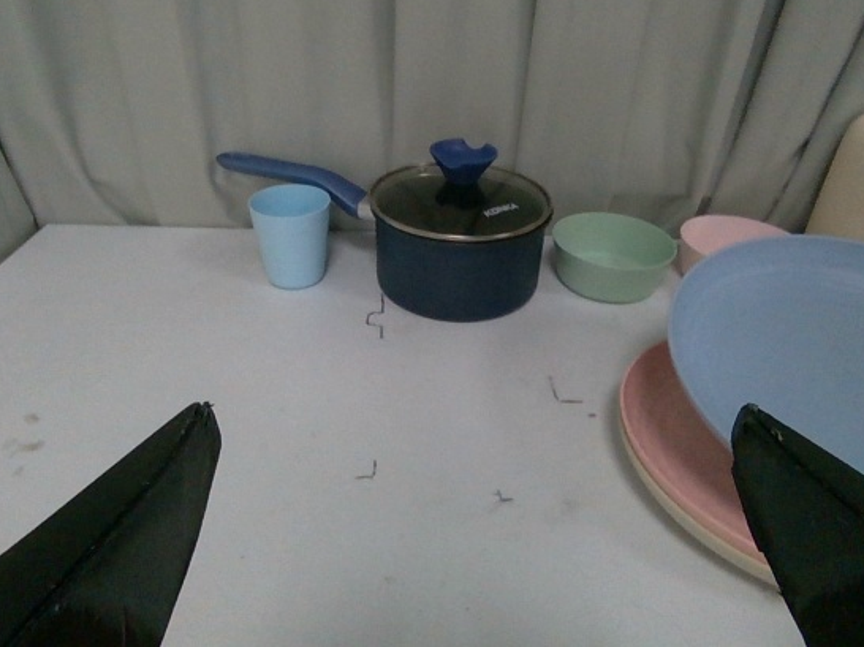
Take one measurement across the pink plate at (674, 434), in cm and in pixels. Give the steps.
Actual span ≈ 15.3 cm
Edges: (629, 369), (749, 572)
Apparent span = √((749 - 629)² + (572 - 369)²) = 236 px
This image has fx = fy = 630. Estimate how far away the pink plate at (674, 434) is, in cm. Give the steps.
Distance from the camera = focal length × actual span / apparent span = 630 × 15.3 / 236 = 40.8 cm
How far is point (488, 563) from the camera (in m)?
0.367
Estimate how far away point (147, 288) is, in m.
0.616
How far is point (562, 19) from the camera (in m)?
0.558
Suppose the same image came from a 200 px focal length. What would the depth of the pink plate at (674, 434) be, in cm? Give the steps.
Distance from the camera = focal length × actual span / apparent span = 200 × 15.3 / 236 = 13.0 cm
